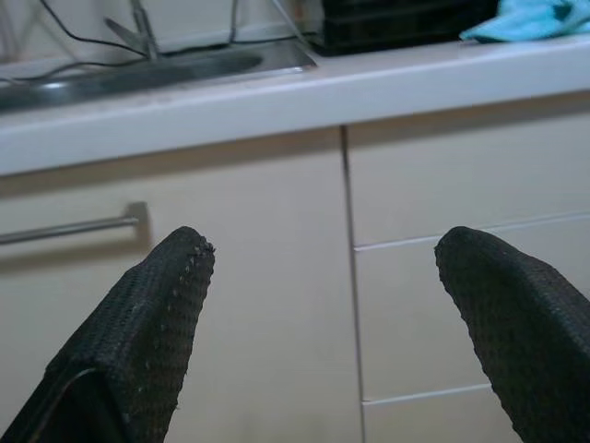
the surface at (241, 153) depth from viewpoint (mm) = 325
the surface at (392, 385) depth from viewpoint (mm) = 518
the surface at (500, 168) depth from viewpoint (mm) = 354
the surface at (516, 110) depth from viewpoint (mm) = 324
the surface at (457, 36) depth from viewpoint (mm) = 412
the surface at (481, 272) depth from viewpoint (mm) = 83
